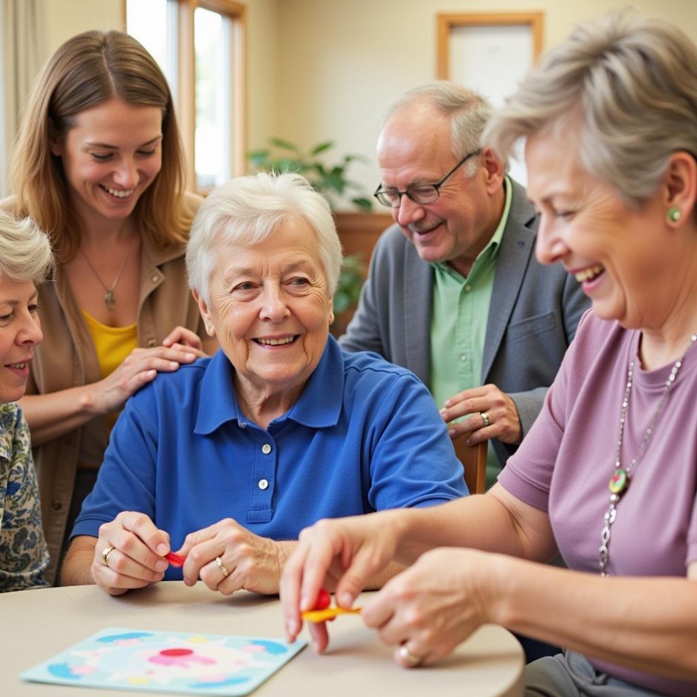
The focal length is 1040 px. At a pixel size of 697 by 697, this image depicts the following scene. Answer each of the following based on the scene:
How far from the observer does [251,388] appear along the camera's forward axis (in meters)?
2.13

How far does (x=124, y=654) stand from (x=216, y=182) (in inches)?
277

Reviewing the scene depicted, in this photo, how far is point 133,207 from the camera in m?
2.75

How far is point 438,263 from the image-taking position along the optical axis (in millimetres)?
2955

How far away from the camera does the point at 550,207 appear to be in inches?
56.1

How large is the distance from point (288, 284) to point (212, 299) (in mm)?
170

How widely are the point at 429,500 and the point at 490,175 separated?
1.29 meters

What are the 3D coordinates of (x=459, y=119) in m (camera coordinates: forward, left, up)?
(2.85, -0.30, 0.63)

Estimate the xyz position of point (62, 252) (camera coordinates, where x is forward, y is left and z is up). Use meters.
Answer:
(2.70, 0.74, 0.25)

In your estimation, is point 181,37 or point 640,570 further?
point 181,37

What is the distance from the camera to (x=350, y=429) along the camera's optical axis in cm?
200

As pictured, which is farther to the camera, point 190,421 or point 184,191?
point 184,191

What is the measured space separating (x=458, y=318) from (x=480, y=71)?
672 centimetres

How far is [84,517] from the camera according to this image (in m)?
2.01

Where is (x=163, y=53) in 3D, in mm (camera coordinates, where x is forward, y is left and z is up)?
(7090, 1261, 2014)

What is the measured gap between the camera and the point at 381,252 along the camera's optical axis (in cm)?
313

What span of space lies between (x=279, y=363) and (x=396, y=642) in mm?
820

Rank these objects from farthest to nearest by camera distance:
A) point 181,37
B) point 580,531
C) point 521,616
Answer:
point 181,37, point 580,531, point 521,616

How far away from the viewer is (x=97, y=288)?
276 centimetres

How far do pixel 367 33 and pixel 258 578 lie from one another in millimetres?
8092

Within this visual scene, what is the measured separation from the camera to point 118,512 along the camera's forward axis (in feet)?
6.57

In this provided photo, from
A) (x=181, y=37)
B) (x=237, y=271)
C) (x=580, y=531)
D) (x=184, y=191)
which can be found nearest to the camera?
(x=580, y=531)

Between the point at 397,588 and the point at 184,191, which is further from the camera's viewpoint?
the point at 184,191
